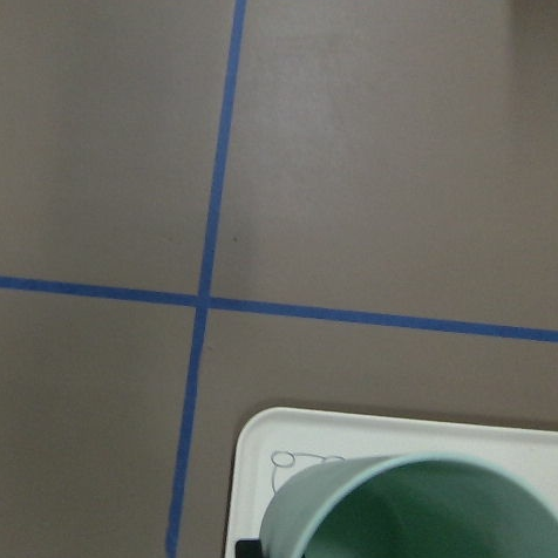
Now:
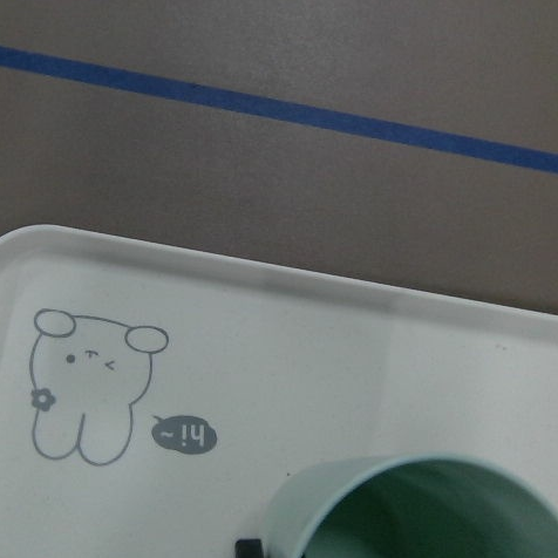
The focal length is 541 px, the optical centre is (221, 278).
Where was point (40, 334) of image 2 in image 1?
[276, 466]
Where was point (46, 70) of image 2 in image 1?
[257, 310]
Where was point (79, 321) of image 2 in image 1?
[295, 457]
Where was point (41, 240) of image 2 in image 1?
[271, 413]
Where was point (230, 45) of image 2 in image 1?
[358, 284]
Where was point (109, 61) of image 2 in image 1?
[291, 301]
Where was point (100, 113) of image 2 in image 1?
[290, 333]
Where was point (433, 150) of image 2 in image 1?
[479, 337]
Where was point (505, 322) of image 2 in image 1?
[529, 436]
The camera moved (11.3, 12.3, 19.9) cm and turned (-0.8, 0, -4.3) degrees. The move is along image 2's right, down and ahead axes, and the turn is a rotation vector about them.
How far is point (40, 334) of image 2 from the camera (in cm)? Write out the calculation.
In image 1: (276, 466)
Lens distortion: small
Without the rotation = (276, 466) rotated by (0.8, 0, 4.3) degrees = (262, 461)
Parallax in x = 262 - 40 = 222 px
Pixels from centre = 262 - 221 = 41 px
Depth = (focal length * move right - pixels from centre * move ahead) / parallax = (541 * 11.3 - 41 * 19.9) / 222 = (6113.3 - 815.9) / 222 = 5297.4 / 222 = 23.9 cm
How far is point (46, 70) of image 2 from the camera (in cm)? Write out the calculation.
In image 1: (257, 310)
Lens distortion: small
Without the rotation = (257, 310) rotated by (0.8, 0, 4.3) degrees = (255, 305)
Parallax in y = 305 - 70 = 235 px
Pixels from centre = 305 - 278 = 27 px
Depth = (focal length * move down - pixels from centre * move ahead) / parallax = (541 * 12.3 - 27 * 19.9) / 235 = (6654.3 - 537.3) / 235 = 6117 / 235 = 26.0 cm
